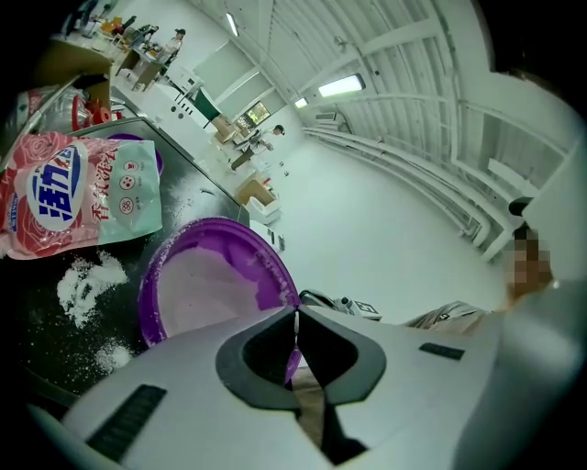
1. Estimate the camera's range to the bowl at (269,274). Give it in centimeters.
18.9 cm
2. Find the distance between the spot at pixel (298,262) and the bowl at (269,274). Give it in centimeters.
165.9 cm
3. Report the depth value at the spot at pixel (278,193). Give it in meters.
3.267 m
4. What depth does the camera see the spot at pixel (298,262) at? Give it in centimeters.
182.0 cm
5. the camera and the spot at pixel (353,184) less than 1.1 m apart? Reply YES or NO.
NO
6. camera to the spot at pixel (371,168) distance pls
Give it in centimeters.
204.9 cm
